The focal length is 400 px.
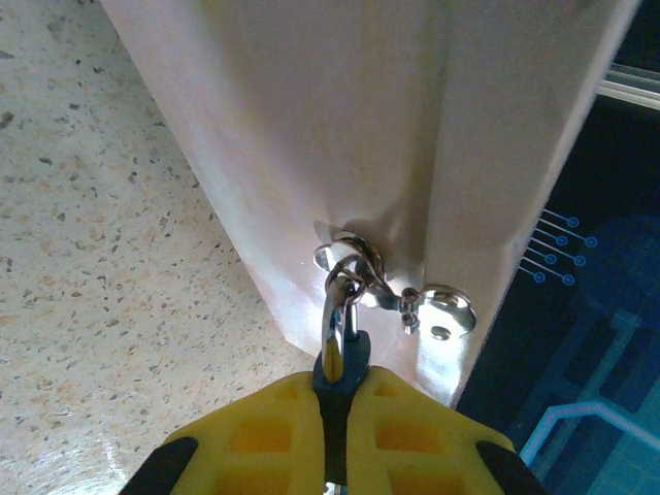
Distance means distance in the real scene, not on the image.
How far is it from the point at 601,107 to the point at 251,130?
2.722ft

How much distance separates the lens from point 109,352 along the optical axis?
150mm

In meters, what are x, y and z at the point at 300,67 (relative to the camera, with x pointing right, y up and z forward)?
(-0.005, 0.031, 0.069)

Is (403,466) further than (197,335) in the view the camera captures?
No

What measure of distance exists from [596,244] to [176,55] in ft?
2.439

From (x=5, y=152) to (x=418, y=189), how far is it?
9.8cm

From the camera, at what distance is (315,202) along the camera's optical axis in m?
0.093

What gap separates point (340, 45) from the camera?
0.202 ft

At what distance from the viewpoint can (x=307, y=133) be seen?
7.9cm

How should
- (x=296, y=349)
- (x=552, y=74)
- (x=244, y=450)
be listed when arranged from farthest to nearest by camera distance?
(x=296, y=349), (x=244, y=450), (x=552, y=74)

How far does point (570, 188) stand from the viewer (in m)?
0.696

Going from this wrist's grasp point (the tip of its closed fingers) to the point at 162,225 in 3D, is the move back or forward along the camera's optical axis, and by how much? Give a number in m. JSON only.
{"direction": "forward", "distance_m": 0.048}

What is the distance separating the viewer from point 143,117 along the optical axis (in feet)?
0.387

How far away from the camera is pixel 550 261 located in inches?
26.80

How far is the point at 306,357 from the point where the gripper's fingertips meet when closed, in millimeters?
210

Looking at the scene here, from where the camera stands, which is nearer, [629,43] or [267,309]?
[267,309]

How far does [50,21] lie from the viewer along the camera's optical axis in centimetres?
9.1

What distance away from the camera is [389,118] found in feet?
0.213

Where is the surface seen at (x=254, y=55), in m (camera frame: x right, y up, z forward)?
(-0.014, 0.036, 0.074)

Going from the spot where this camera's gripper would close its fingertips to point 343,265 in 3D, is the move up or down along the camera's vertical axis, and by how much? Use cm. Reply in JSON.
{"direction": "up", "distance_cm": 3.0}

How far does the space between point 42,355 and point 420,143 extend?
0.448 feet

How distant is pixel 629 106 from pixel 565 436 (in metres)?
0.565

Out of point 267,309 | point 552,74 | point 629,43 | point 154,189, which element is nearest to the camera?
point 552,74

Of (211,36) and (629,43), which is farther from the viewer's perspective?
(629,43)

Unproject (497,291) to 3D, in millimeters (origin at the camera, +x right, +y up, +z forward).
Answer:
(32, -8, 76)

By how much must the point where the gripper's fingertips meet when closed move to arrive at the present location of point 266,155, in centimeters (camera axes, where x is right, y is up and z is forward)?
(-1.6, 5.6, 0.0)

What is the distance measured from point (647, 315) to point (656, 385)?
10.2 cm
